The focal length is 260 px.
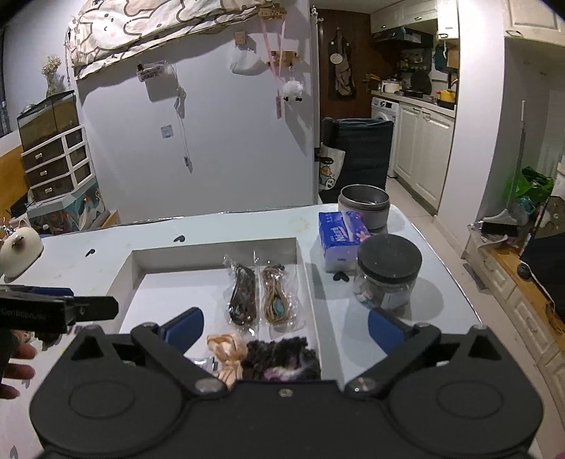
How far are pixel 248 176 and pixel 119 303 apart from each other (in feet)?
3.078

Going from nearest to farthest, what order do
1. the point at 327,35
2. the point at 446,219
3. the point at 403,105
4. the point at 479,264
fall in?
the point at 479,264 → the point at 446,219 → the point at 403,105 → the point at 327,35

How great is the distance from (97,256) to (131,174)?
79.4 centimetres

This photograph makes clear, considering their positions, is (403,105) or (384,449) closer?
(384,449)

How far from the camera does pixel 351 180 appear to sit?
1.312m

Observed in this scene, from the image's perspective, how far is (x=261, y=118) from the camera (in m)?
1.049

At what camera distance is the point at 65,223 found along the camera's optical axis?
0.879m

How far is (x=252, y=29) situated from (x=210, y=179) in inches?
28.55

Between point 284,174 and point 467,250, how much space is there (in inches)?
51.59

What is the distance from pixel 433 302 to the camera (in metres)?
0.375

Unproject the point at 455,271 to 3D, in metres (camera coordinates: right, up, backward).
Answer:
(1.076, -0.170, -1.447)

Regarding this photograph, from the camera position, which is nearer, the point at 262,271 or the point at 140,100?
the point at 262,271

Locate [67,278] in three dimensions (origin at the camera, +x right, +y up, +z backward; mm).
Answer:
(-513, -78, -447)

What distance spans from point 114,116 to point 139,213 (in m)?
0.542

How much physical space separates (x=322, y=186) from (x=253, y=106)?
1.777 feet

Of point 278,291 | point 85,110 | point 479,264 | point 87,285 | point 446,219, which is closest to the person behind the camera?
point 278,291

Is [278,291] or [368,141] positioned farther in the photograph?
[368,141]

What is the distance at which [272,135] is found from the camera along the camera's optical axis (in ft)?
3.610

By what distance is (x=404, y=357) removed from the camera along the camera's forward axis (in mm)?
66

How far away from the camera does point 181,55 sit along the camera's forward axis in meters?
0.829

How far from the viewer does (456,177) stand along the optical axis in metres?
1.514

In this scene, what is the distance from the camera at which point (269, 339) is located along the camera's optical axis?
0.341m

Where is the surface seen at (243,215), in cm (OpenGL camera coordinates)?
(-10.7, 7.0, -61.3)
